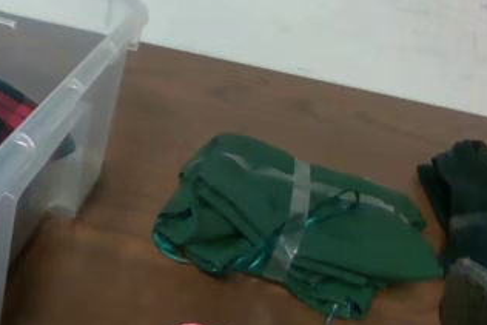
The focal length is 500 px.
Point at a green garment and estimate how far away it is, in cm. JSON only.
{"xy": [355, 224], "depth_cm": 32.0}
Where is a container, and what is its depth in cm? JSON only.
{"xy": [33, 30], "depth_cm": 35.9}
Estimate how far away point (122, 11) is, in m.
0.334
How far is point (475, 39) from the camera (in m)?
0.578
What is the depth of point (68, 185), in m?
0.329
